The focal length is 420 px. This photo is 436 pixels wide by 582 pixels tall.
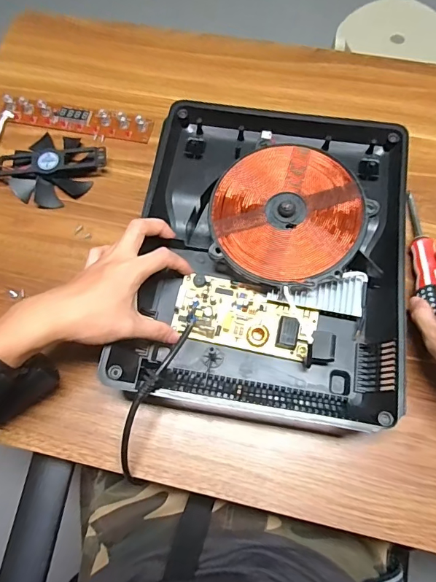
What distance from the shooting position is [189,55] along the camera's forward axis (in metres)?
0.605

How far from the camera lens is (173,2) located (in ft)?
6.936

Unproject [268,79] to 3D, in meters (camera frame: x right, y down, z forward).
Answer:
(0.070, -0.292, 0.591)

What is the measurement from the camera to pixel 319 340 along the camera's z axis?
16.16 inches

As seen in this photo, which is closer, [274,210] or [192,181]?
[274,210]

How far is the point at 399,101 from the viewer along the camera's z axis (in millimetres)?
578

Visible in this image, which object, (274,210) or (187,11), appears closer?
(274,210)

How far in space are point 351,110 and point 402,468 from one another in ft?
1.468

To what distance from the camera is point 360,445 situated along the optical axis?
40.5 cm

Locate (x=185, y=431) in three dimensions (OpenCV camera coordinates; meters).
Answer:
(-0.033, 0.141, 0.415)

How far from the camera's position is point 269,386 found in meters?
0.411

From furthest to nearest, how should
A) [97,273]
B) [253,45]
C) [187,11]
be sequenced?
[187,11], [253,45], [97,273]

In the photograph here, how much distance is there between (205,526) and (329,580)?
0.507 ft

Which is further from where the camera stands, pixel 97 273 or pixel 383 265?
pixel 383 265

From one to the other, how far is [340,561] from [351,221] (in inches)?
15.73

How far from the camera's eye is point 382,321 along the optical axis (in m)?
0.433

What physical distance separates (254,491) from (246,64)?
54.8 cm

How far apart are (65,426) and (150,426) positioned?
0.283ft

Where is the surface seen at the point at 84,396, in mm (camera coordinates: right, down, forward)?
(-139, 110, 430)

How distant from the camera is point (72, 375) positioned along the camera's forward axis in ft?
1.457

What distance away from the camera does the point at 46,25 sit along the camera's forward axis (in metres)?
0.615

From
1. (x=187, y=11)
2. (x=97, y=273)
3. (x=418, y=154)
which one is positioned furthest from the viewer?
(x=187, y=11)

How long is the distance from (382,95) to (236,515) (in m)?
0.577
